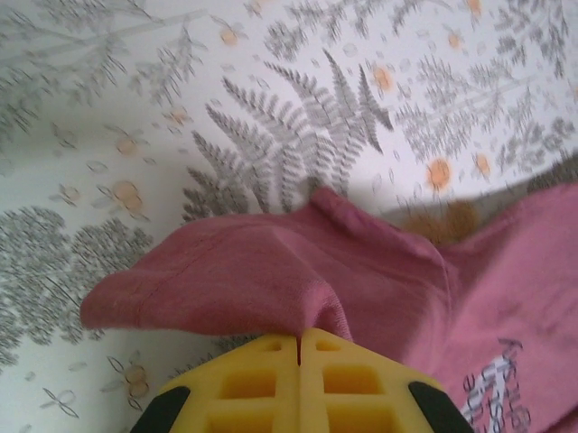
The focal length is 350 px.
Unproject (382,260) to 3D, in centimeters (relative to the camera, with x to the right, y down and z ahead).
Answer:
(5.5, 2.6, 21.6)

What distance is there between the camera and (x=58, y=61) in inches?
6.96

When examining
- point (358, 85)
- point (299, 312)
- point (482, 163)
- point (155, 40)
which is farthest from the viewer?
point (482, 163)

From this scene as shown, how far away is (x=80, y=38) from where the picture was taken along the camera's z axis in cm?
18.1

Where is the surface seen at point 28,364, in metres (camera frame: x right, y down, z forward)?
(-0.126, 0.071, 0.166)

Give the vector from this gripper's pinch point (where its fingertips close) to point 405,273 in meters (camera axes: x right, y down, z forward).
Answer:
(0.068, 0.000, 0.121)

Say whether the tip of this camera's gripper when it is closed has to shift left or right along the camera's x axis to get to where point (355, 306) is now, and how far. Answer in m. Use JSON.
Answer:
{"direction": "right", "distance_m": 0.032}

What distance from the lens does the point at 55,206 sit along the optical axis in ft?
0.569

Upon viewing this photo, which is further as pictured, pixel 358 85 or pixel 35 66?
pixel 358 85

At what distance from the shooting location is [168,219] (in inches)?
7.55

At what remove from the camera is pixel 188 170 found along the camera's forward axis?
0.197 m

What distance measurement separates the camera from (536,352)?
278 millimetres

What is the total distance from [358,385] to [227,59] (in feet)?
0.634

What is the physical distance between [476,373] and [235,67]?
0.271 m

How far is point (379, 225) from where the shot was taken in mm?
217

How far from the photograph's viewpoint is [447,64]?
26.8cm

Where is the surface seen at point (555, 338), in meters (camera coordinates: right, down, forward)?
(0.216, 0.100, 0.284)

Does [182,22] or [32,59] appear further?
[182,22]

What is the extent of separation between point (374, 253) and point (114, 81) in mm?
176

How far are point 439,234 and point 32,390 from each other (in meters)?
0.259

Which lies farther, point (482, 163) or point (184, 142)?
point (482, 163)

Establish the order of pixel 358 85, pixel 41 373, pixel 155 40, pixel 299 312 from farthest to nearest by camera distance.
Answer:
pixel 358 85 → pixel 155 40 → pixel 41 373 → pixel 299 312

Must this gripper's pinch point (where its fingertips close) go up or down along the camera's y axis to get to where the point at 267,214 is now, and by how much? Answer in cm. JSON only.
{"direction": "up", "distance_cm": 3.6}

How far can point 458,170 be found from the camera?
26.7 cm

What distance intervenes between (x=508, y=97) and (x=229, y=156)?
241 millimetres

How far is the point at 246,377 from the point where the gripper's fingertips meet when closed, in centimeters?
2.4

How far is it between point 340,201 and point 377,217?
3.7 cm
